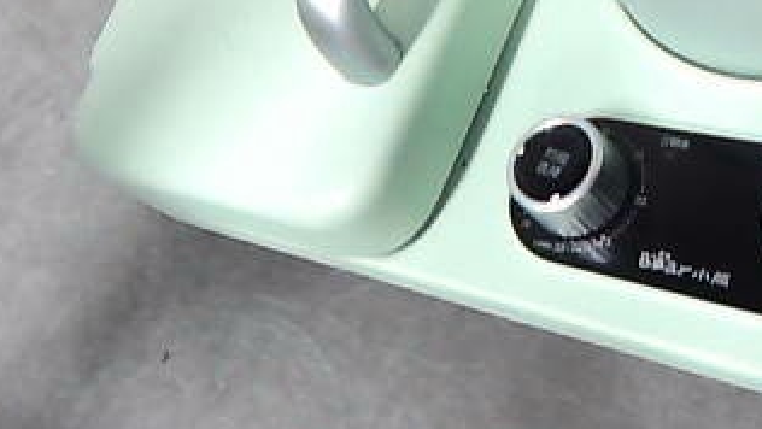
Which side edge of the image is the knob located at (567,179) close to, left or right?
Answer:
Right.
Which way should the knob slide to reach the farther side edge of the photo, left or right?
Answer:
Left.
